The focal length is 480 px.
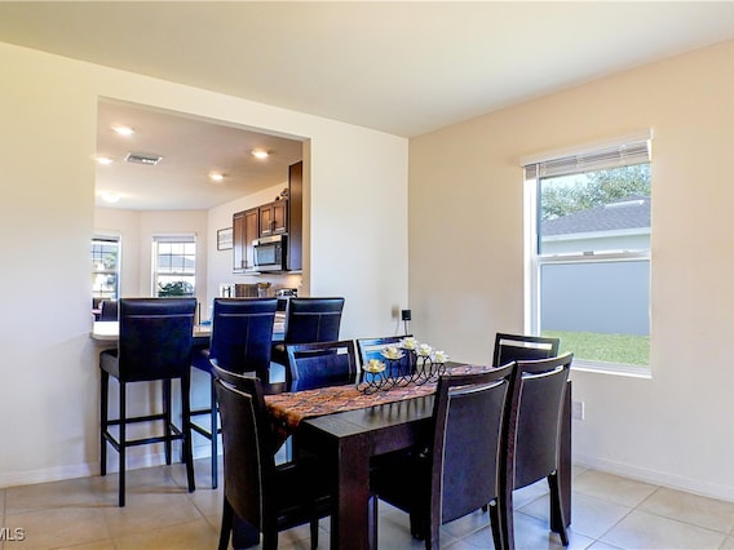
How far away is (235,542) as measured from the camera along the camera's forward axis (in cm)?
206

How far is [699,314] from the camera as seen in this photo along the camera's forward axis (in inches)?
112

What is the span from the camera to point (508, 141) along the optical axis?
3756 mm

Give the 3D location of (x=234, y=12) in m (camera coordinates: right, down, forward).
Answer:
(-0.67, -1.32, 2.39)

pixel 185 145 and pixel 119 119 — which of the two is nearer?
pixel 119 119

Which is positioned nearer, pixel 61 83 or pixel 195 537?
pixel 195 537

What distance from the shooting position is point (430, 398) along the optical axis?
6.88 feet

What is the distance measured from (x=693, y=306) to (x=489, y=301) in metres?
1.35

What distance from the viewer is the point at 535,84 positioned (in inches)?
130

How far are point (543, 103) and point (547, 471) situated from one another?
8.49 ft

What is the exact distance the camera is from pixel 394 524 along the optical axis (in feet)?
7.74

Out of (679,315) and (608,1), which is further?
(679,315)

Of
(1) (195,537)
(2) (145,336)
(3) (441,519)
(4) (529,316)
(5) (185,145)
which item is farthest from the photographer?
(5) (185,145)

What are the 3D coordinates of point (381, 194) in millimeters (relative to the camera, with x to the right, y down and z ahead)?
(130, -732, 4352)

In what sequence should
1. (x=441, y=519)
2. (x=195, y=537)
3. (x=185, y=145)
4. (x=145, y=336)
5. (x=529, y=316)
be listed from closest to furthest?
1. (x=441, y=519)
2. (x=195, y=537)
3. (x=145, y=336)
4. (x=529, y=316)
5. (x=185, y=145)

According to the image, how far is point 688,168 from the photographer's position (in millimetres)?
2891

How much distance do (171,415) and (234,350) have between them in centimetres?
77

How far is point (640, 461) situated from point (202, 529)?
2573mm

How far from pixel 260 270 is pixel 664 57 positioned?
4.40 meters

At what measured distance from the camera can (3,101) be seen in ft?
8.75

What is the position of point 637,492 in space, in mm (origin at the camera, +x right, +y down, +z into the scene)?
(1549, 1249, 2812)

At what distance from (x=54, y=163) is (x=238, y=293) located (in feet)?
13.8

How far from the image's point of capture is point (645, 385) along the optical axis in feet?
9.88
